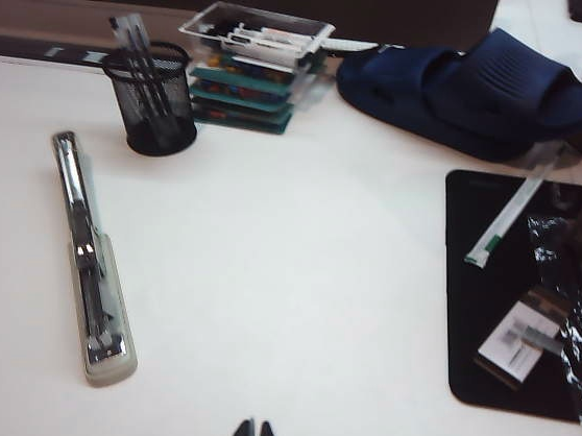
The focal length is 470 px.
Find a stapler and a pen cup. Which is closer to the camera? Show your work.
Stapler: pixel (92, 273), depth ~ 40.2 cm
Pen cup: pixel (153, 96), depth ~ 50.8 cm
Depths: 40.2 < 50.8
Closer: stapler
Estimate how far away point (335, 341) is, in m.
0.40
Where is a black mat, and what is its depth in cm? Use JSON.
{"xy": [503, 293], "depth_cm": 42.8}
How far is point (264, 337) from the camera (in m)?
0.40
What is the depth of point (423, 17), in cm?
67.0
